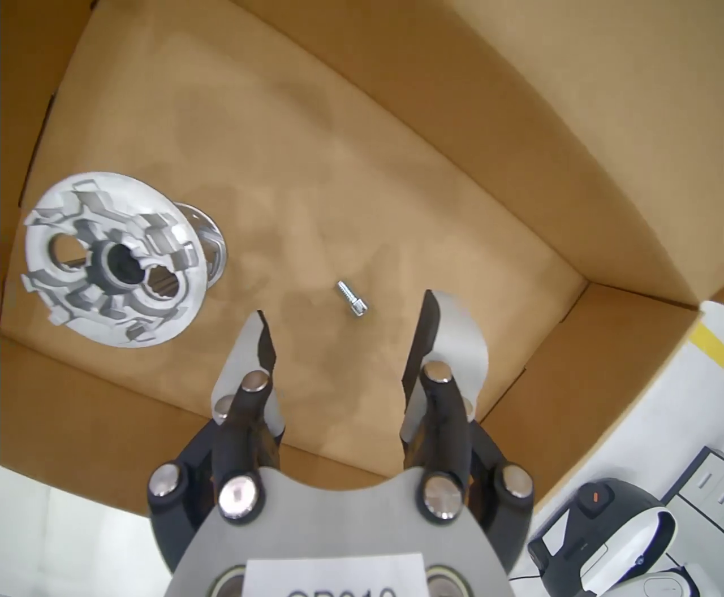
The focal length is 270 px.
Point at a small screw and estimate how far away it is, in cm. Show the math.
Pixel: (352, 301)
Endpoints: (336, 284), (364, 313)
Size in pixels = sqrt((364 - 336)^2 + (313 - 284)^2) = 40 px
Physical size: about 2.2 cm
Depth = focal length * physical size / size in pixels = 270 * 2.2 / 40 = 14.8 cm
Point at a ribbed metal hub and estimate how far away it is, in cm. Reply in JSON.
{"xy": [114, 272], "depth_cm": 8.3}
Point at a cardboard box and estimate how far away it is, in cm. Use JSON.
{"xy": [451, 168], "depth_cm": 13.7}
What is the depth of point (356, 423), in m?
0.183
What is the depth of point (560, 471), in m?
0.142
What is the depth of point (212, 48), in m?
0.108
